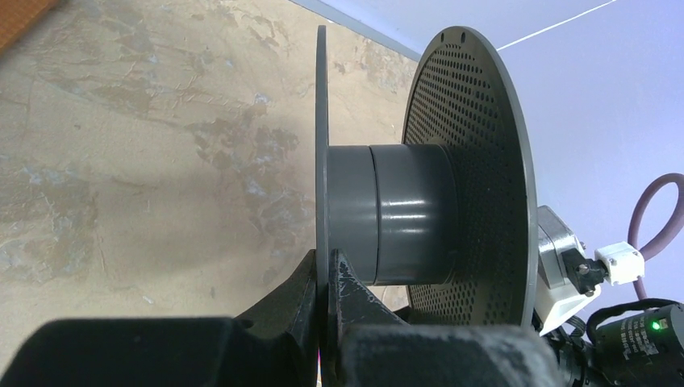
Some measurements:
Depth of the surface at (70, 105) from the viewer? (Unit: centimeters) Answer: About 24.8 cm.
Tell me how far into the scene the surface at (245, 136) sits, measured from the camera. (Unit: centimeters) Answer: About 35.6 cm.
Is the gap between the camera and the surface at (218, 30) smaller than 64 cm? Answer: yep
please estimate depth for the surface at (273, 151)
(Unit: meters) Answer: Depth: 0.380 m.
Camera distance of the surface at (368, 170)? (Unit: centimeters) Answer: Looks like 16.2 cm.
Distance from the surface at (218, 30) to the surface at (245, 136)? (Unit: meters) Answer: Just about 0.112 m.
